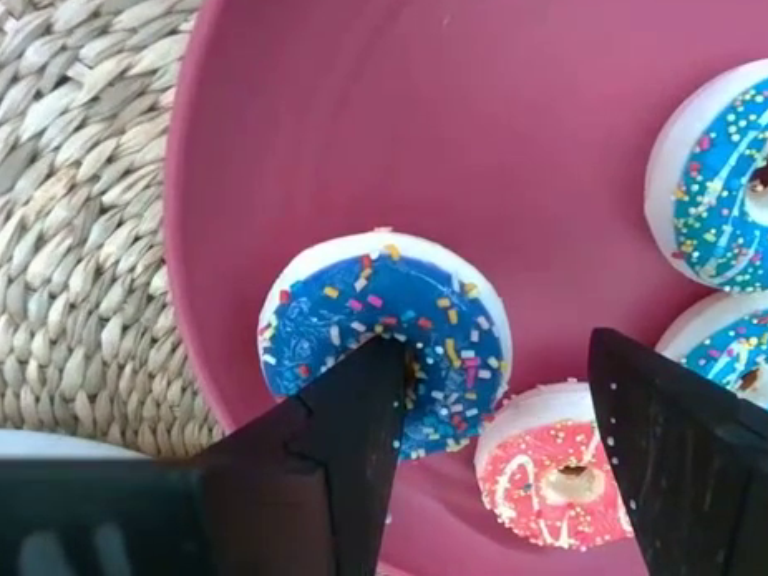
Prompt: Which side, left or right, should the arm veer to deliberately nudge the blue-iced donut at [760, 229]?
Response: right

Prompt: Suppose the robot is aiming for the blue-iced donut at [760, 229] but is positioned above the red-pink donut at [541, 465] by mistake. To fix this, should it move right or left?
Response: right

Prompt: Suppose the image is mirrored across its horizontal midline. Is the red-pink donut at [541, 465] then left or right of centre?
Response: right

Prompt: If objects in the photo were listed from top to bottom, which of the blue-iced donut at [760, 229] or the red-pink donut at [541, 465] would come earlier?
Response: the blue-iced donut

